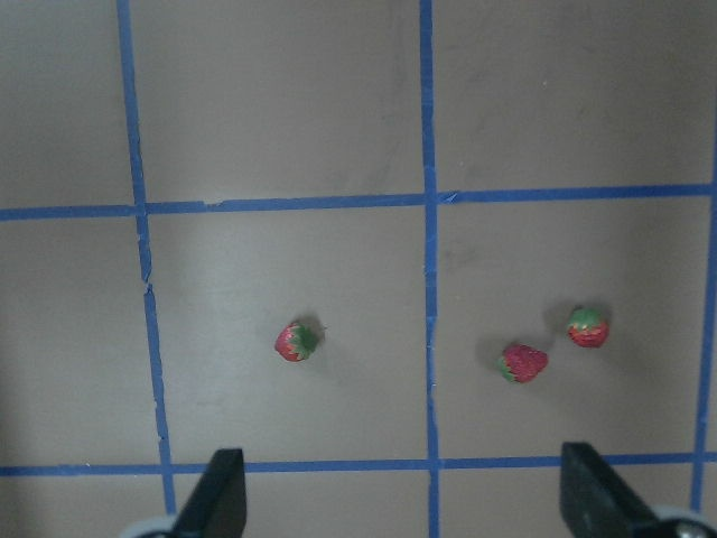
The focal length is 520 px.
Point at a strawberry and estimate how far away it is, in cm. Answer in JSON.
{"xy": [521, 363], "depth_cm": 42.4}
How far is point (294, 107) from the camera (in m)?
0.422
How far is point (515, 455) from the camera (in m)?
0.468
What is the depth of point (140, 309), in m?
0.452
